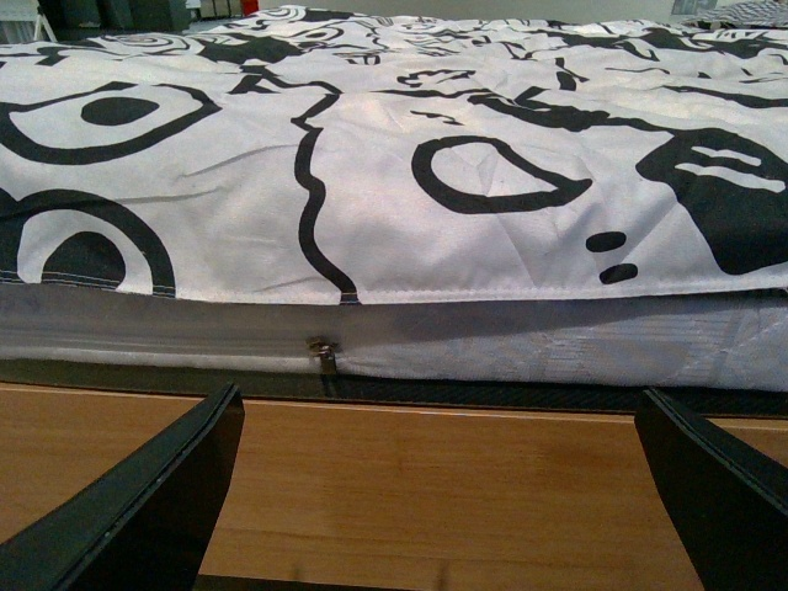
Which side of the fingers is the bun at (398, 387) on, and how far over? No bun in this image
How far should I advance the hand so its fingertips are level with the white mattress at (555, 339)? 10.5 cm
